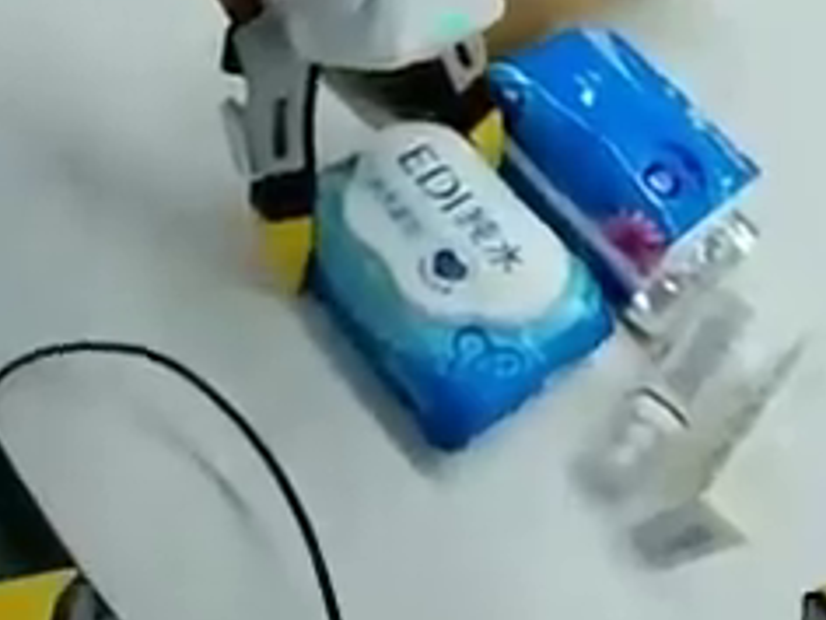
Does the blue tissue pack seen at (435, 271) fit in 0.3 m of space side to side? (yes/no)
yes
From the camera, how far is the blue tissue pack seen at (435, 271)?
approximately 303 mm
